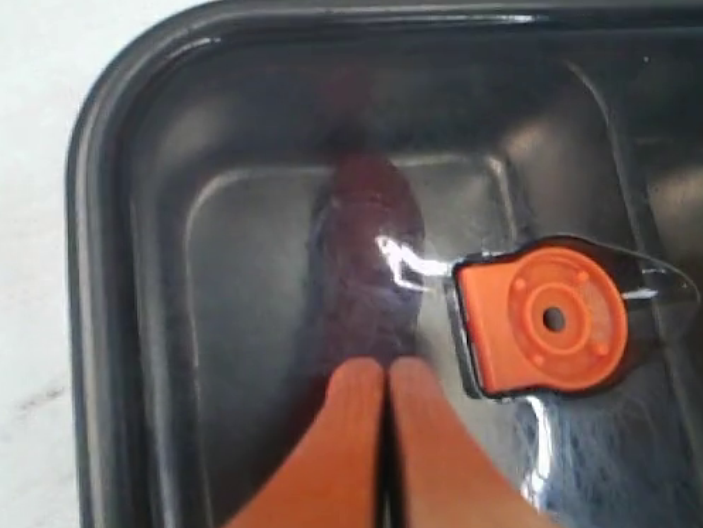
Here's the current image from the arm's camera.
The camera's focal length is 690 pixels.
### Give me the range from the camera to pixel (108, 55). (Unit: cm) Reply in plain English.
Judging by eye, pixel (108, 55) is 18.7 centimeters from the camera.

### Distance between pixel (108, 55) and pixel (67, 443) please
(Unit: cm) Reply in plain English.
The vector from pixel (108, 55) to pixel (67, 443) has a length of 9.9 centimeters.

### which is nearer, pixel (27, 497) or pixel (449, 462)
Reply in plain English.
Looking at pixel (27, 497) and pixel (449, 462), the camera sits closer to pixel (449, 462).

